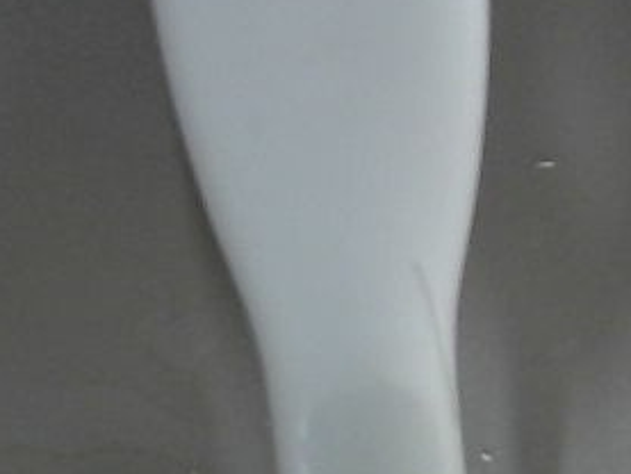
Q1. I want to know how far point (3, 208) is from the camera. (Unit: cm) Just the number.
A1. 17.6

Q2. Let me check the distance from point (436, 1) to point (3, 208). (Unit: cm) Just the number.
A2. 7.9

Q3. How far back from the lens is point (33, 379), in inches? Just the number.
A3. 7.3

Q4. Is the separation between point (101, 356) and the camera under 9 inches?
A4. yes

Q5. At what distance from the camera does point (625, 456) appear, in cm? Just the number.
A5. 19.6

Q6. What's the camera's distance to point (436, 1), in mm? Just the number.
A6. 151

